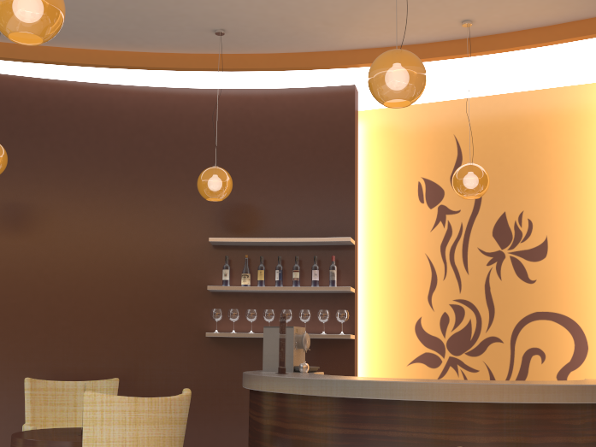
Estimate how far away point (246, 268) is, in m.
7.015
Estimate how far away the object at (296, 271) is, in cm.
699.2
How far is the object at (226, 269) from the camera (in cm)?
705.2
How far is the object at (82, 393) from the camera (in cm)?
516.9
